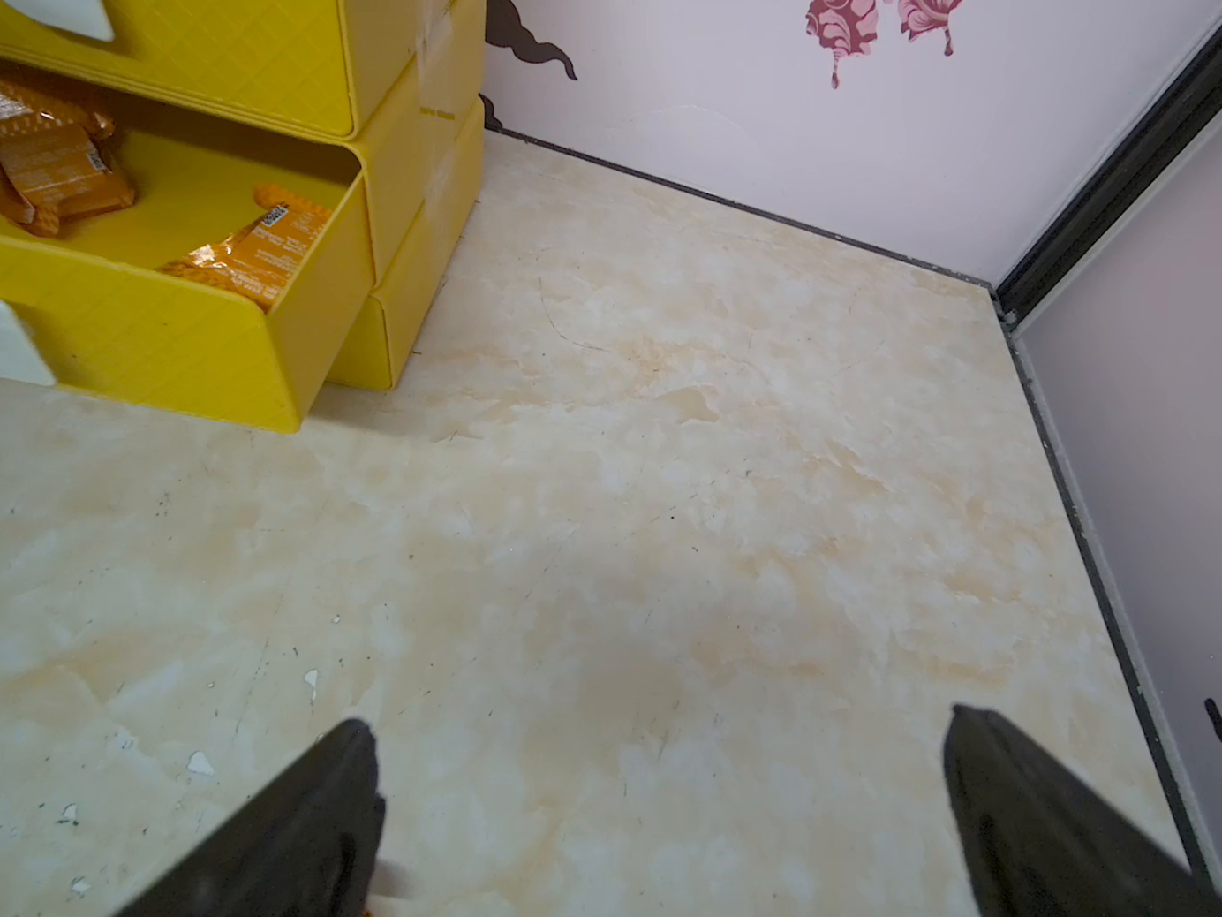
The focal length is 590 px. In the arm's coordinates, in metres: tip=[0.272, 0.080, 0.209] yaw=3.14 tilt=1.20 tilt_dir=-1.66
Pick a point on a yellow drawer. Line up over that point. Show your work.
Yellow drawer: at (372, 360)
Spot straight below the gripper: (556, 882)
Offset right in the picture ≈ -0.132 m
Offset up in the picture ≈ 0.209 m
Picture right, in the arm's axes = (cos(yaw), sin(yaw)) = (cos(3.14), sin(3.14)) = (-1.000, 0.002)
Picture up, in the arm's axes = (-sin(yaw), cos(yaw)) = (-0.002, -1.000)
Move = offset right × picture right + offset up × picture up = -0.132 × (-1.000, 0.002) + 0.209 × (-0.002, -1.000) = (0.132, -0.209) m
New position = tip + move = (0.272, 0.080) + (0.132, -0.209) = (0.404, -0.129) m
Length of the move = √(0.132² + (-0.209)²) = 0.247 m
Lined up already (within 0.02 m)? 0.247 ≥ 0.02, so no
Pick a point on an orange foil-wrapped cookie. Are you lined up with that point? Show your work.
Orange foil-wrapped cookie: at (25, 129)
Spot straight below the gripper: (556, 882)
Offset right in the picture ≈ -0.277 m
Offset up in the picture ≈ 0.235 m
Picture right, in the arm's axes = (cos(yaw), sin(yaw)) = (cos(3.14), sin(3.14)) = (-1.000, 0.002)
Picture up, in the arm's axes = (-sin(yaw), cos(yaw)) = (-0.002, -1.000)
Move = offset right × picture right + offset up × picture up = -0.277 × (-1.000, 0.002) + 0.235 × (-0.002, -1.000) = (0.277, -0.236) m
New position = tip + move = (0.272, 0.080) + (0.277, -0.236) = (0.549, -0.156) m
Length of the move = √(0.277² + (-0.236)²) = 0.364 m
Lined up (within 0.02 m)? 0.364 ≥ 0.02, so no
